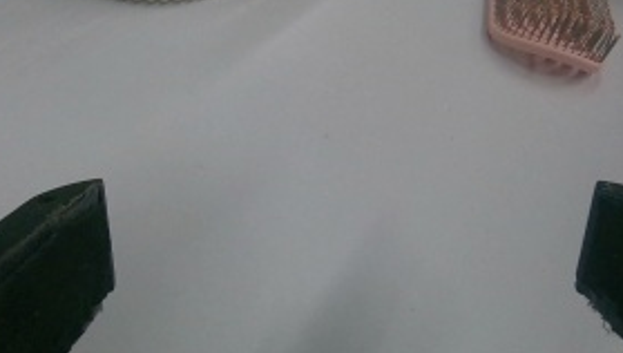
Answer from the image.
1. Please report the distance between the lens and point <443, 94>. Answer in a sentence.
Measured from the camera, point <443, 94> is 26.1 cm away.
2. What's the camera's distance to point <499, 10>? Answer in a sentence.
The z-distance from the camera to point <499, 10> is 31.7 cm.
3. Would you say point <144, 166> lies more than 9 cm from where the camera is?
yes
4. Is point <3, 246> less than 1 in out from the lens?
no
